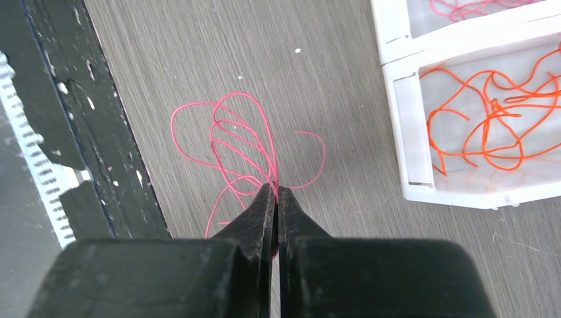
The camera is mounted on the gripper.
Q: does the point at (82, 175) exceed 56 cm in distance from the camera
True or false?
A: false
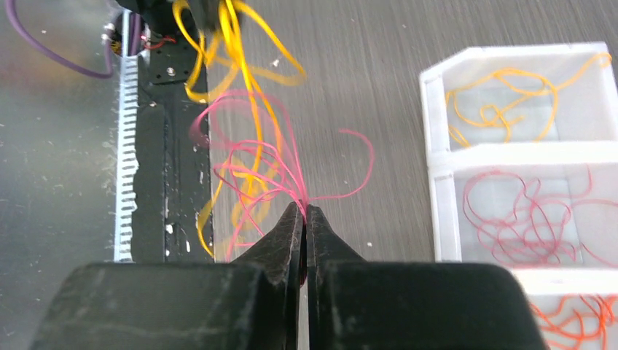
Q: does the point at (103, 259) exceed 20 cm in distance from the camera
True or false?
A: true
